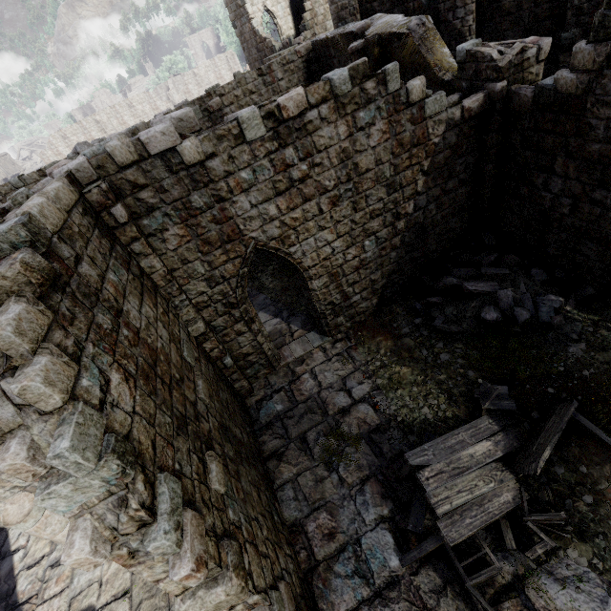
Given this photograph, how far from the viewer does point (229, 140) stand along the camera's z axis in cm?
585

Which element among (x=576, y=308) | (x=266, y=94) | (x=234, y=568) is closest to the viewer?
(x=234, y=568)

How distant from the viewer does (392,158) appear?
7.25 metres

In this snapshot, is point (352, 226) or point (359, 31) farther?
point (359, 31)

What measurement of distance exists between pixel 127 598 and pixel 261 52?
28606mm

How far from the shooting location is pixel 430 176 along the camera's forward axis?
7926mm

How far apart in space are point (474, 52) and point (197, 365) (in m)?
9.44

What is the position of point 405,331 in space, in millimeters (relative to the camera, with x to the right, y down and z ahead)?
(2954, 777, 9047)

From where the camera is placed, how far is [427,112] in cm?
695

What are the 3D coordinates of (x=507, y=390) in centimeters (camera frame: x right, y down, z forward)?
(435, 184, 658)

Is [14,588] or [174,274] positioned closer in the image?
[174,274]

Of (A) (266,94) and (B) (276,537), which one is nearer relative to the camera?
(B) (276,537)

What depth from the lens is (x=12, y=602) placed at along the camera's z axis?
7387mm

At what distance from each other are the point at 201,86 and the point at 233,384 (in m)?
49.1

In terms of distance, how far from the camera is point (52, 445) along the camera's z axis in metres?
2.56

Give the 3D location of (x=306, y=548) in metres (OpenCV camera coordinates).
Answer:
(0.03, 4.93, 6.20)

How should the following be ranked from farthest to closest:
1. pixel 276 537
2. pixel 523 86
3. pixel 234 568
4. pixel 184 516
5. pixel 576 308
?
1. pixel 576 308
2. pixel 523 86
3. pixel 276 537
4. pixel 234 568
5. pixel 184 516

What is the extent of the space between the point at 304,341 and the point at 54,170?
730cm

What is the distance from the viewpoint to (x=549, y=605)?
468 cm

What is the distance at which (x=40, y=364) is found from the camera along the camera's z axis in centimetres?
268

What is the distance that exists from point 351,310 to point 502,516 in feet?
19.2

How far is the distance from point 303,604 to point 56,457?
513cm

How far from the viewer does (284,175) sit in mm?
6570
